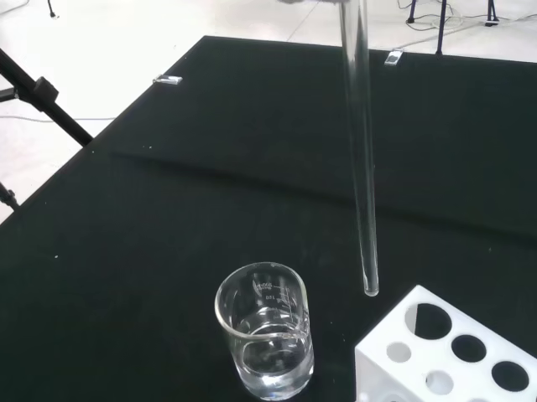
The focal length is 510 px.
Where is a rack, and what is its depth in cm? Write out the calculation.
Location: (453, 348)
Opposite edges: (358, 343), (512, 343)
Size in pixels = 512 - 358 = 154 px
True size ≈ 9.5 cm
Depth = focal length × true size / size in pixels = 510 × 9.5 / 154 = 31.5 cm
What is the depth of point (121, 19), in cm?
284.1
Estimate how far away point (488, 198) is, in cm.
53.7
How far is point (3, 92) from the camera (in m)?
0.68
